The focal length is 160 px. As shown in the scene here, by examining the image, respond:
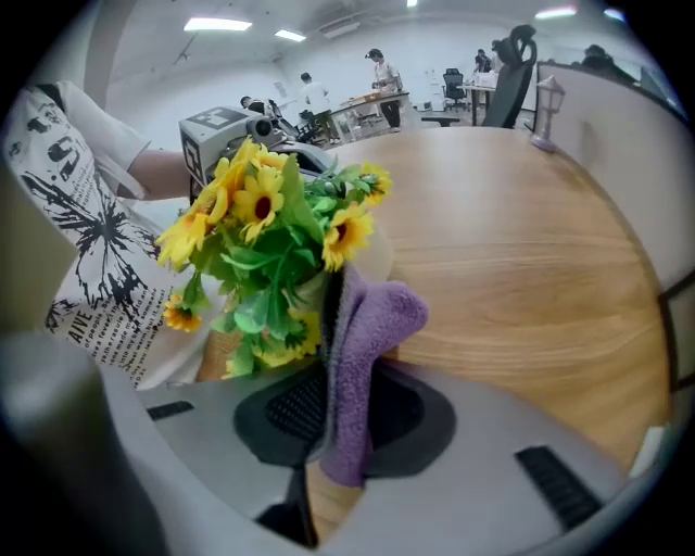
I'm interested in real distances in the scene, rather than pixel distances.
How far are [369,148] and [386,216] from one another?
12.86 inches

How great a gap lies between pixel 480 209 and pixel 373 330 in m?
0.22

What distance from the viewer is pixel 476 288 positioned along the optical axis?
133 millimetres

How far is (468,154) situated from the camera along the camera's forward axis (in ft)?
0.81

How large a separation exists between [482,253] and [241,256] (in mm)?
217

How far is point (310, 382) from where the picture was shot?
0.07m

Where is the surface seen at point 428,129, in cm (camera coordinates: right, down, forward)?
(24.6, -43.8, 37.0)

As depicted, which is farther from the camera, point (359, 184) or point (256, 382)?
point (359, 184)

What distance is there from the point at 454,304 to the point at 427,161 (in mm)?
297

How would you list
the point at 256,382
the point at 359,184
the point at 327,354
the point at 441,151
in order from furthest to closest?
1. the point at 441,151
2. the point at 359,184
3. the point at 327,354
4. the point at 256,382

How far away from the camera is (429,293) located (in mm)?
147

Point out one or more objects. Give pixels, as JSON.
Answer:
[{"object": "small lantern", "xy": [545, 108]}]

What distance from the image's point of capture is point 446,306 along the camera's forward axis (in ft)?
0.44

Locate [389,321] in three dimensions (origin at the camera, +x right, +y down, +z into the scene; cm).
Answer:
(2.3, 2.7, 8.6)

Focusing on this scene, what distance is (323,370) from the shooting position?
0.08 metres

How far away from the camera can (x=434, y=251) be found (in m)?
0.17

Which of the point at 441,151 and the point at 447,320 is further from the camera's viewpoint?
the point at 441,151

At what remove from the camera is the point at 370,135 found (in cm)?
275.2
